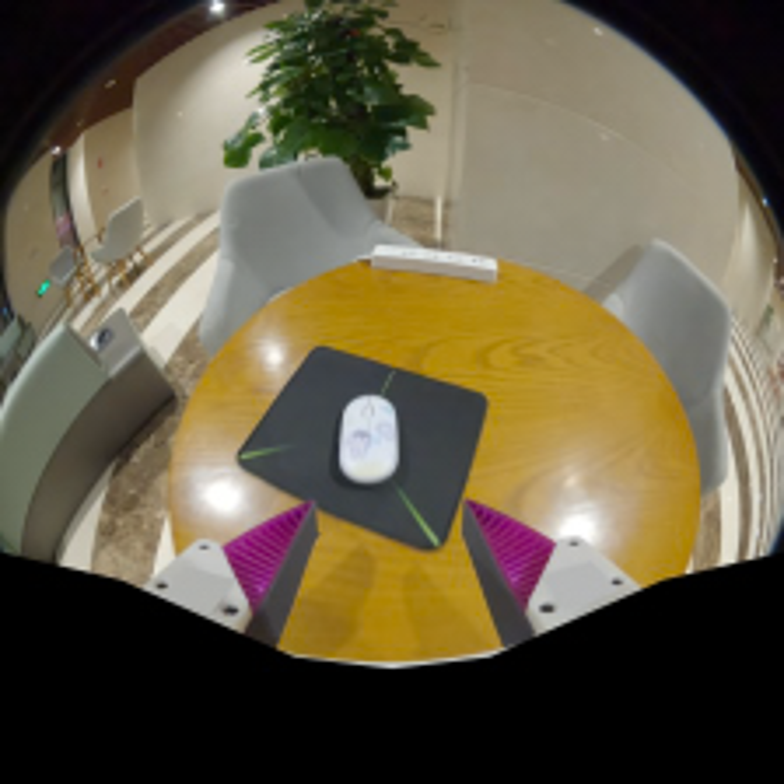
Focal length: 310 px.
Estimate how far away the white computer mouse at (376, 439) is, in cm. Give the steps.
Real size ≈ 5.7 cm
Opposite edges: (341, 439), (397, 439)
Size in the image = 397 - 341 = 56 px
Depth = focal length * real size / size in the image = 310 * 5.7 / 56 = 31.6 cm
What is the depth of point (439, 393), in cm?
37.6
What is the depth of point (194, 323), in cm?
165.7
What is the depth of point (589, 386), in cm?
38.7
